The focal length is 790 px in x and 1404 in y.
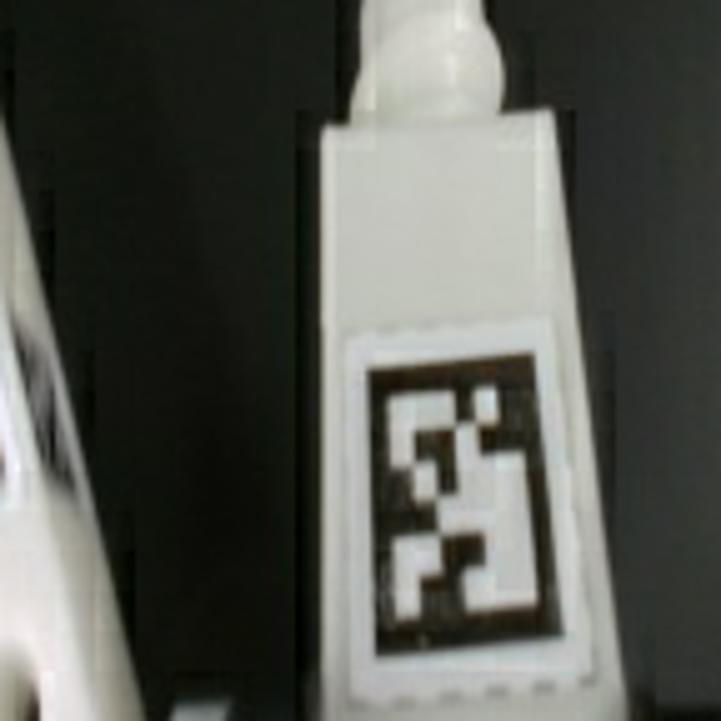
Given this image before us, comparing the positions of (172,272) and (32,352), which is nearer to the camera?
(32,352)

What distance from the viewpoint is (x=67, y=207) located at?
0.185 m

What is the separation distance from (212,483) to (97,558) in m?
0.024

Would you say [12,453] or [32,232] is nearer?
[12,453]

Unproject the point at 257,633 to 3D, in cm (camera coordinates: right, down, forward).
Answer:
(-2.1, 3.2, 16.6)

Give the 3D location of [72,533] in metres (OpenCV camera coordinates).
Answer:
(-0.052, 0.018, 0.149)

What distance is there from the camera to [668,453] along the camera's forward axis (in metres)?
0.170

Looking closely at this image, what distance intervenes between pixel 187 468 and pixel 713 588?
113 millimetres

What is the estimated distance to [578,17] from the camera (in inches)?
7.50

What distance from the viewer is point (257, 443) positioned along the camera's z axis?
0.173m

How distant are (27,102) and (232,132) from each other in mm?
47

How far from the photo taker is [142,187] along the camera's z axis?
0.608ft

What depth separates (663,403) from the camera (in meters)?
0.172

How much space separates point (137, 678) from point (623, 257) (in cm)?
11.7

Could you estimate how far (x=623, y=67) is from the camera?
7.39 inches

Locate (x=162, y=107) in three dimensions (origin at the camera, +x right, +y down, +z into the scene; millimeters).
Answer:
(-46, -33, 189)

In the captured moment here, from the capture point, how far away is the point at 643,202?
18.1 cm

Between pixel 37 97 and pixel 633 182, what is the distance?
13.9cm

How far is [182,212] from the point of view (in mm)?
184

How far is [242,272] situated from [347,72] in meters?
0.037
